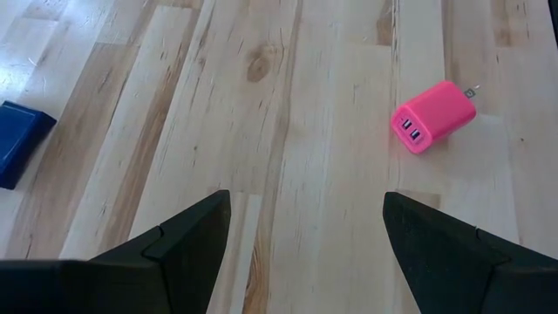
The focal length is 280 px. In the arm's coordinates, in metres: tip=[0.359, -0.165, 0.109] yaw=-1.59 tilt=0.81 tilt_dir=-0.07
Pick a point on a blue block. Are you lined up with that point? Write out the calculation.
Blue block: pixel (26, 125)
Where the gripper would land if lowered vertically: (289, 246)
Error right in the image ~ -0.199 m
Error up in the image ~ 0.083 m
Image right, in the arm's axes = (cos(yaw), sin(yaw)) = (cos(-1.59), sin(-1.59)) = (-0.019, -1.000)
Image up, in the arm's axes = (-sin(yaw), cos(yaw)) = (1.000, -0.019)
Move = error right * image right + error up * image up = -0.199 * (-0.019, -1.000) + 0.083 * (1.000, -0.019) = (0.087, 0.197) m
Target = tip + move = (0.359, -0.165) + (0.087, 0.197) = (0.446, 0.032) m
Length of the move = sqrt(0.087**2 + 0.197**2) = 0.215 m
Lined up (within 0.02 m)? 0.215 >= 0.02, so no
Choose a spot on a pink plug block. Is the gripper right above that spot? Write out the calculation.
Pink plug block: pixel (440, 110)
Where the gripper would land if lowered vertically: (289, 246)
Error right in the image ~ 0.097 m
Error up in the image ~ 0.080 m
Image right, in the arm's axes = (cos(yaw), sin(yaw)) = (cos(-1.59), sin(-1.59)) = (-0.019, -1.000)
Image up, in the arm's axes = (-sin(yaw), cos(yaw)) = (1.000, -0.019)
Move = error right * image right + error up * image up = 0.097 * (-0.019, -1.000) + 0.080 * (1.000, -0.019) = (0.078, -0.099) m
Target = tip + move = (0.359, -0.165) + (0.078, -0.099) = (0.437, -0.264) m
Length of the move = sqrt(0.078**2 + (-0.099)**2) = 0.126 m
Lined up (within 0.02 m)? 0.126 >= 0.02, so no
